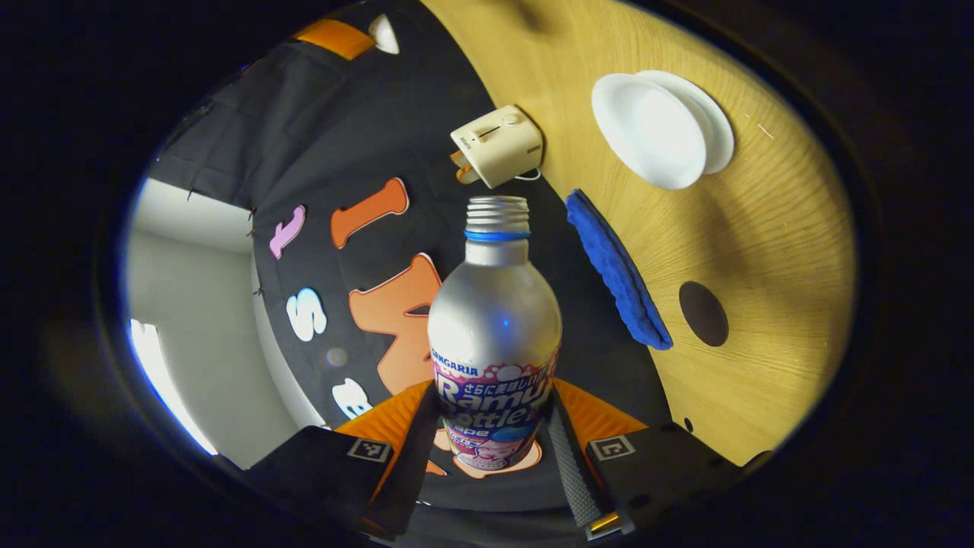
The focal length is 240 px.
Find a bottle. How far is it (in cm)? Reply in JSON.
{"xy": [495, 314], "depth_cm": 8.5}
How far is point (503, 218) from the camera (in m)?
0.088
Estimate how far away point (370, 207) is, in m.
0.623
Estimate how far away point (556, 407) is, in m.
0.097
